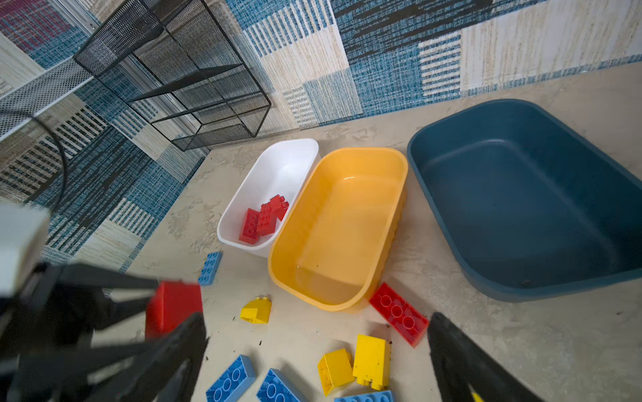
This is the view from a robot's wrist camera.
If a person described the blue brick near (x=237, y=379) as being to the left of the hollow yellow brick near (x=371, y=370) here, did they make an error? -> No
A person facing the same way as the camera: which side of the blue brick near (x=237, y=379) is the hollow yellow brick near (x=371, y=370) on for them, left or right? -> Right
